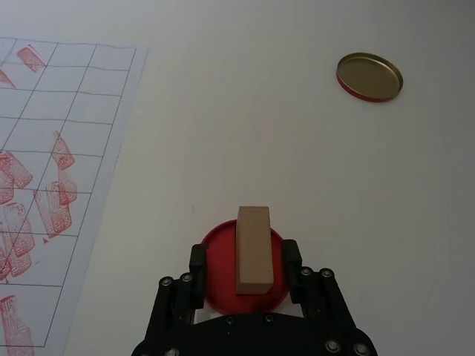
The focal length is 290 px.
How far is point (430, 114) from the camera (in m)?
0.27
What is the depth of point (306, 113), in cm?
26.6
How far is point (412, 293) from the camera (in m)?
0.20
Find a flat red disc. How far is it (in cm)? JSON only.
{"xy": [215, 274], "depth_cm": 17.9}
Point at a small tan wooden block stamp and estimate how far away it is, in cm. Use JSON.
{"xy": [254, 249], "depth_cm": 16.4}
